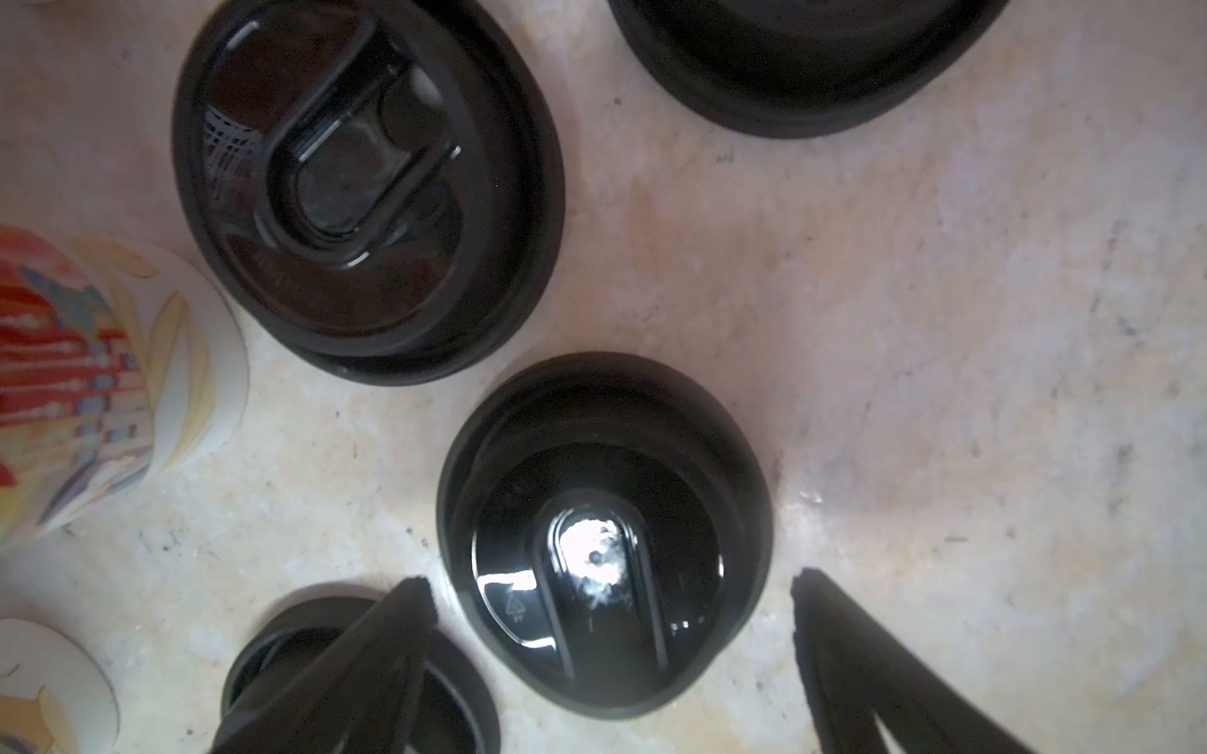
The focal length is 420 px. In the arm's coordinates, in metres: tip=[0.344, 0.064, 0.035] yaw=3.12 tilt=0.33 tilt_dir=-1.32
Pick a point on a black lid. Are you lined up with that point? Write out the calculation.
Black lid: at (604, 535)
Spot straight below the gripper: (613, 588)
Error right in the image ≈ -0.002 m
Error up in the image ≈ 0.013 m
Image right, in the arm's axes = (cos(yaw), sin(yaw)) = (cos(3.12), sin(3.12)) = (-1.000, 0.022)
Image up, in the arm's axes = (-sin(yaw), cos(yaw)) = (-0.022, -1.000)
Move = error right * image right + error up * image up = -0.002 * (-1.000, 0.022) + 0.013 * (-0.022, -1.000) = (0.002, -0.013) m
Target = tip + move = (0.344, 0.064) + (0.002, -0.013) = (0.346, 0.051) m
Length of the move = sqrt(0.002^2 + (-0.013)^2) = 0.013 m
Lined up (within 0.02 m)? 0.013 < 0.02, so yes
